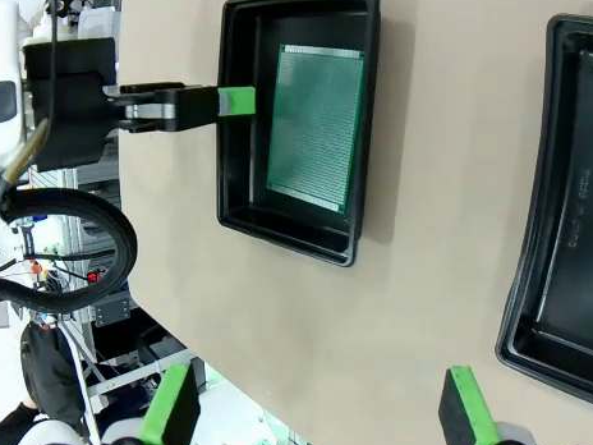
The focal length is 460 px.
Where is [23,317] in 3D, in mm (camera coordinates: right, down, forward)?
(-1585, 527, 2284)

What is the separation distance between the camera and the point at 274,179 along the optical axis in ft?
1.27

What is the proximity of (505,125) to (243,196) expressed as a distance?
234mm

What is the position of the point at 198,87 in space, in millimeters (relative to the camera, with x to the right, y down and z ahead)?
(-66, -92, 298)

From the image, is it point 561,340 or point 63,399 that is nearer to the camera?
point 561,340

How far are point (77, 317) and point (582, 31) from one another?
1.82m

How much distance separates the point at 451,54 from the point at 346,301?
0.669 feet

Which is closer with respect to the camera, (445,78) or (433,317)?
(445,78)

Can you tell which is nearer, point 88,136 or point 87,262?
point 88,136

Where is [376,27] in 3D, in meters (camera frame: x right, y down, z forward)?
(0.048, -0.121, 0.263)

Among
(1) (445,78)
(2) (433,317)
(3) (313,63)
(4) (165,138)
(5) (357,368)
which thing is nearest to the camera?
(1) (445,78)

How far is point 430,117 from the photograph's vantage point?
0.28 m

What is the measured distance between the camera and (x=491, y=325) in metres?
0.27

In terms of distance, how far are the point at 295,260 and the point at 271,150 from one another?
0.10 meters

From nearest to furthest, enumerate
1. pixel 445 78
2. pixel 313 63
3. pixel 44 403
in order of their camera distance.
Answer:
pixel 445 78 → pixel 313 63 → pixel 44 403

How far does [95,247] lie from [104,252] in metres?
0.04

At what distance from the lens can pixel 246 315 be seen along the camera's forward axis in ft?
1.54

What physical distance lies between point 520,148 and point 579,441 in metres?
0.19

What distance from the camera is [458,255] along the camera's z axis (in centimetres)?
28.1

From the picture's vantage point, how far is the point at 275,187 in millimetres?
390

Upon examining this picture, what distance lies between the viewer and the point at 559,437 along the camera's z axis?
23.9 centimetres

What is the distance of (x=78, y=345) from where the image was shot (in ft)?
6.29

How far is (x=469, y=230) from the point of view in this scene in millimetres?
272
